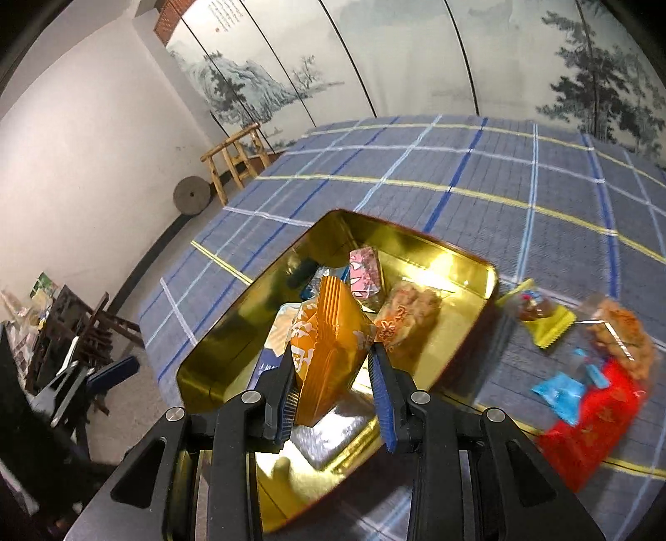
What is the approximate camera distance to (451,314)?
0.612ft

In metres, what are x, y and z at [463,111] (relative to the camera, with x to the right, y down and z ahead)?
(0.515, -0.679, 0.754)

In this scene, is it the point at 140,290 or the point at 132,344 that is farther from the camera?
the point at 140,290

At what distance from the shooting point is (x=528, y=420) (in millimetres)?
115

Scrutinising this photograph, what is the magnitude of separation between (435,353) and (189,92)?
3449 millimetres

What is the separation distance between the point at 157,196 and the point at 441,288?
317.6 cm

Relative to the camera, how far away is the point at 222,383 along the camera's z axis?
236mm

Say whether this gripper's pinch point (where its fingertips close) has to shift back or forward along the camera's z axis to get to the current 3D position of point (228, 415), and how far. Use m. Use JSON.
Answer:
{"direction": "back", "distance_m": 0.062}

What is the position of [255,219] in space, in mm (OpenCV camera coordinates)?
(-135, -109, 422)

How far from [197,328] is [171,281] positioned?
0.197 meters

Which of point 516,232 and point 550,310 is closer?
point 550,310

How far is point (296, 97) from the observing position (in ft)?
3.972

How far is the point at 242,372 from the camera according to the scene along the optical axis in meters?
0.237

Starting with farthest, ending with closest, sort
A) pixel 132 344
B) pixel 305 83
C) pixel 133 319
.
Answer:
pixel 133 319 → pixel 132 344 → pixel 305 83

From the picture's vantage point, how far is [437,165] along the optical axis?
31.7 centimetres

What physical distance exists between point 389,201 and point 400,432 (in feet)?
0.932

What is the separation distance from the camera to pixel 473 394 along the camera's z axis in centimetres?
14.5

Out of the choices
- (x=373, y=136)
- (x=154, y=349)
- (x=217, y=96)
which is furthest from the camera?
(x=217, y=96)

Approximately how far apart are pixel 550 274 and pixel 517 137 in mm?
290

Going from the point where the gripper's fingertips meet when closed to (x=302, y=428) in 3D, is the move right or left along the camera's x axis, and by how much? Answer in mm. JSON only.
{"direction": "left", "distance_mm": 22}

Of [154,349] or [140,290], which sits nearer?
[154,349]

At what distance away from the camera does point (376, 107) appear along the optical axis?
3.244 feet

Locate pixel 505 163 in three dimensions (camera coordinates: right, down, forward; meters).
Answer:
(0.235, -0.163, 0.266)

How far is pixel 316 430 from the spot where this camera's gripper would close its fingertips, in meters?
0.065

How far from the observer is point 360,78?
2.913 ft

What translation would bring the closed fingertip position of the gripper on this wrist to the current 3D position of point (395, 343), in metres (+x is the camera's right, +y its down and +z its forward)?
(0.042, 0.005, 0.042)

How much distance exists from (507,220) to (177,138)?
326.6 centimetres
